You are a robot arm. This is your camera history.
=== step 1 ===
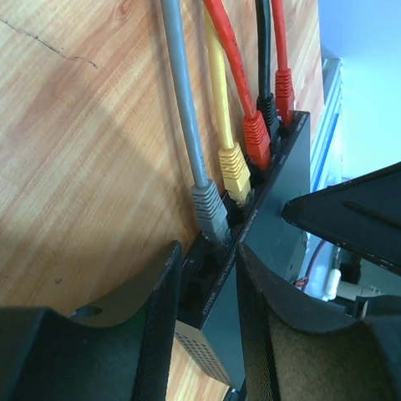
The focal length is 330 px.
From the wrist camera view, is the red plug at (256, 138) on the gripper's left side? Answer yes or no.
No
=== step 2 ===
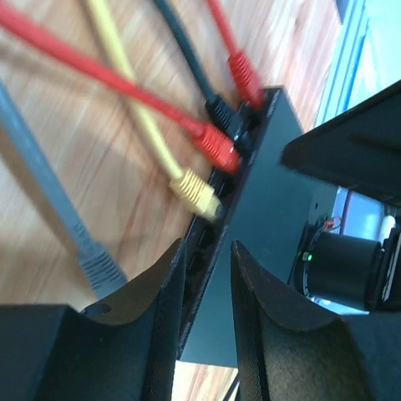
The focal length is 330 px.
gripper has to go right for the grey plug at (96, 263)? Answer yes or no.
No
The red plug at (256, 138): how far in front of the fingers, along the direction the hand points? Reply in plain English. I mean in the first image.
Approx. 56 mm.
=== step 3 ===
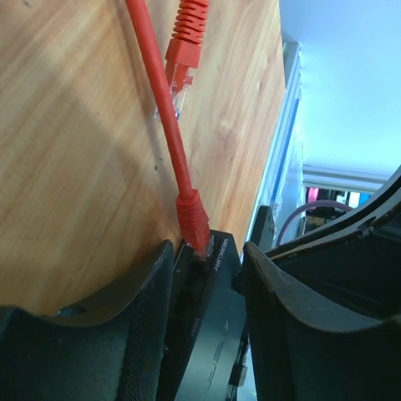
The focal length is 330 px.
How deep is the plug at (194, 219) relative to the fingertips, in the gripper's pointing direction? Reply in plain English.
Close to 6 mm.
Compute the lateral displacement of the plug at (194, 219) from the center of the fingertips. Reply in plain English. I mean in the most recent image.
5 mm to the left, roughly.
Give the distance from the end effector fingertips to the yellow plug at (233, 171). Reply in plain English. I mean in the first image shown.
About 38 mm from the yellow plug at (233, 171).
